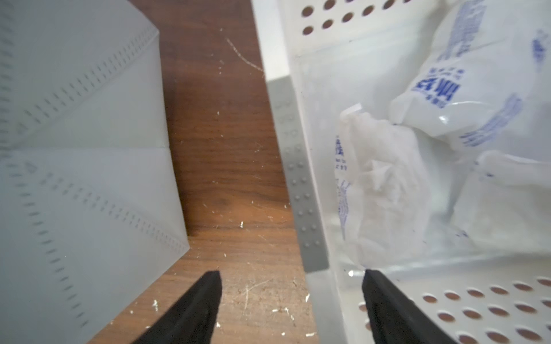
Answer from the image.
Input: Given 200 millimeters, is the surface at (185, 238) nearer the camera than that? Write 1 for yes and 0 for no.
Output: 1
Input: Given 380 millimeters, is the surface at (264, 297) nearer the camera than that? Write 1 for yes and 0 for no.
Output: 1
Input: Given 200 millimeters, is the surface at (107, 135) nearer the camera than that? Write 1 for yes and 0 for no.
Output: 1
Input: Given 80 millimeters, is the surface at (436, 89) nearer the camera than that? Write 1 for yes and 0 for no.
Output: 0
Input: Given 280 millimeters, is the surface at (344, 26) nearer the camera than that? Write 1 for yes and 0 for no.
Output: 1
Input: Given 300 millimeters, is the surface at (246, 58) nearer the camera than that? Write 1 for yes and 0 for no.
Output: 1
